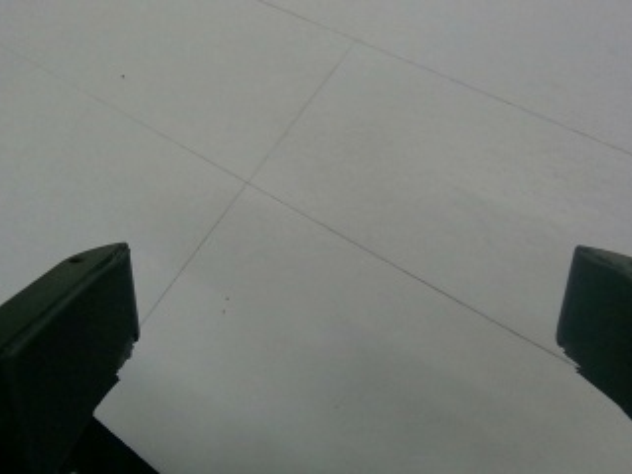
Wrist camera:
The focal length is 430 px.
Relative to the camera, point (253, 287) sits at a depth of 173 millimeters.
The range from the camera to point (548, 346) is 158 millimeters.
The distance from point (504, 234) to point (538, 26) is 112 millimeters.
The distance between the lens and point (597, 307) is 80 millimeters.
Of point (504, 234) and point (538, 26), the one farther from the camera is point (538, 26).
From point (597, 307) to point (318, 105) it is 151 millimeters.
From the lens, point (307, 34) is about 217 millimeters away.
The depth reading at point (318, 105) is 201 millimeters.
